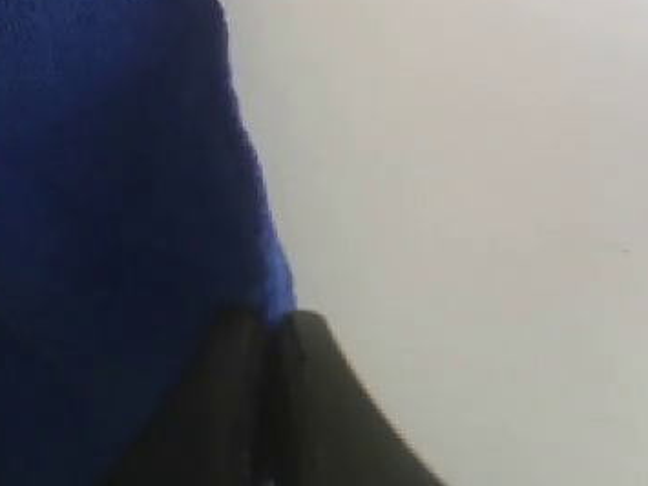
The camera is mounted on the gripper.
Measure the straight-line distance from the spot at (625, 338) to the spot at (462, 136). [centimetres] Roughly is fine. About 8 cm
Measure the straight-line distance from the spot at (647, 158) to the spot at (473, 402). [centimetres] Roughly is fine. About 9 cm
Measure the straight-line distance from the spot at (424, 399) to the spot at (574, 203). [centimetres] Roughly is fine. About 7 cm
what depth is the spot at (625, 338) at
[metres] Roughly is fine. About 0.27 m
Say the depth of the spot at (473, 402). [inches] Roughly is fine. About 10 in
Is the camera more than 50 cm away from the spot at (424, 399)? No
